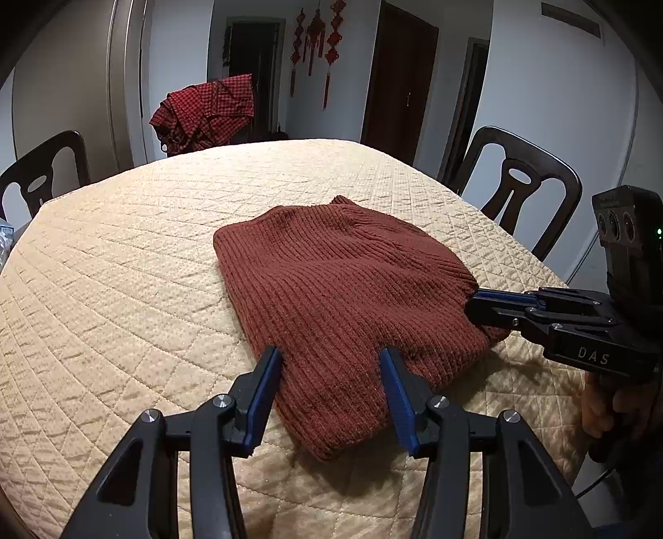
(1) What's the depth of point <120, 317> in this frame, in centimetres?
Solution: around 16.1 cm
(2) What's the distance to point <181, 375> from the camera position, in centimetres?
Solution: around 14.0 cm
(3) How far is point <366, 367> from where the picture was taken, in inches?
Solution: around 4.7 in
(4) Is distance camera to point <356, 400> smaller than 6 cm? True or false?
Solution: false
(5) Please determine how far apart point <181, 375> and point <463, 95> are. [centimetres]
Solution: around 312.0 cm
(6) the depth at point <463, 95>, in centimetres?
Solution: around 187.0 cm
